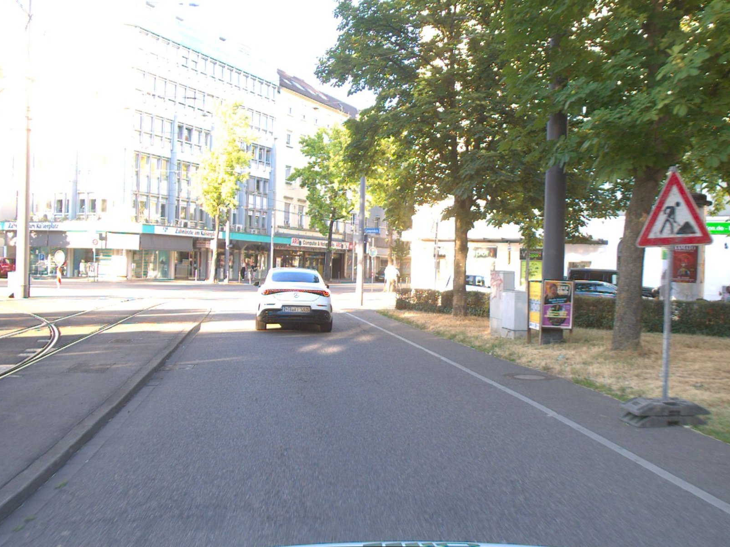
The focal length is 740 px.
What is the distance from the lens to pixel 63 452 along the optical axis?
5908mm

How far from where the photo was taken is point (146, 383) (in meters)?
9.78

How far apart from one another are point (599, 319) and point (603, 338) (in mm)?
4821

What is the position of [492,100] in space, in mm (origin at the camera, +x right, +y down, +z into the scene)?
(3394, -4392, 19464)

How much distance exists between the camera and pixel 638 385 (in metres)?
9.29

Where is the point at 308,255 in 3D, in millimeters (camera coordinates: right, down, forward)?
(-6040, -1897, 78738)

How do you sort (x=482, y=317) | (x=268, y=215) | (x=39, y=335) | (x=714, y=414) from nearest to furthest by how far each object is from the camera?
(x=714, y=414) < (x=39, y=335) < (x=482, y=317) < (x=268, y=215)

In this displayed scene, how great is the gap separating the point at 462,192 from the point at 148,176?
45237 mm

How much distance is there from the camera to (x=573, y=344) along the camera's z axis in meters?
13.2

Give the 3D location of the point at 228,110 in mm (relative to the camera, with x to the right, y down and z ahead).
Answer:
(-10704, -12252, 58191)

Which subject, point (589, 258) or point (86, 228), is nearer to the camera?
point (589, 258)

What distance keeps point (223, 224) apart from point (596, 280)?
135 feet

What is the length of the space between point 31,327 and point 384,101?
10485 mm

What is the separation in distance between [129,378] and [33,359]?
2728 millimetres

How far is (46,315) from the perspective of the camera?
19461 millimetres

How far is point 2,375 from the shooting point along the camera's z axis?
31.4 ft

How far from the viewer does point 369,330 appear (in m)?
18.2

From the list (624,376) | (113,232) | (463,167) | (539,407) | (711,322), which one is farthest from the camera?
(113,232)

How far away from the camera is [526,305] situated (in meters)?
15.1

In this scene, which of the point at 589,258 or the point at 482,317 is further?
the point at 589,258

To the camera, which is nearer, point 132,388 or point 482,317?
point 132,388

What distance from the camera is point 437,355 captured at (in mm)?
12976

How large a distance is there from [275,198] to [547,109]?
6204cm
